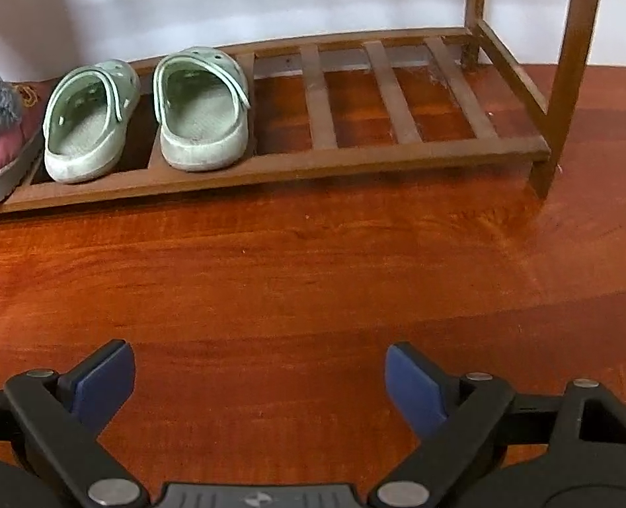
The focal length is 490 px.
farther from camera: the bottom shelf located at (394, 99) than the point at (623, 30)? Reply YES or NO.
NO
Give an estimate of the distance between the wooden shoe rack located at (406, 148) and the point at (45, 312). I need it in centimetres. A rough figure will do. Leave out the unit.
33
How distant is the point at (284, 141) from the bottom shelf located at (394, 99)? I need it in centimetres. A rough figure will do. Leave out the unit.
12
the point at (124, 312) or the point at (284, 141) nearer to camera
point at (124, 312)
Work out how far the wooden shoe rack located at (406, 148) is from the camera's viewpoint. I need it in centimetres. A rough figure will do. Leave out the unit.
39
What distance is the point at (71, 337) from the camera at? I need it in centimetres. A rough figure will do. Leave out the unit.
35
